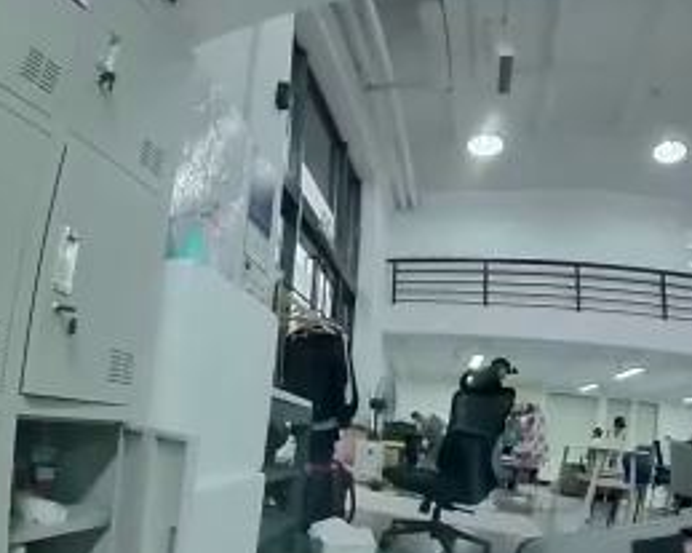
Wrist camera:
depth order point (327, 396) vs point (175, 49) - farther: Point (327, 396).
point (335, 297) camera distance: 546 cm.
true distance point (335, 297) to point (175, 49): 460 cm.
point (492, 394) depth (from camera): 259 cm.
point (105, 209) / point (327, 396) distance: 240 cm.
further back: point (105, 209) or point (276, 52): Point (276, 52).
point (273, 295) camera depth: 264 cm.
point (492, 394) distance from point (273, 295): 154 cm.
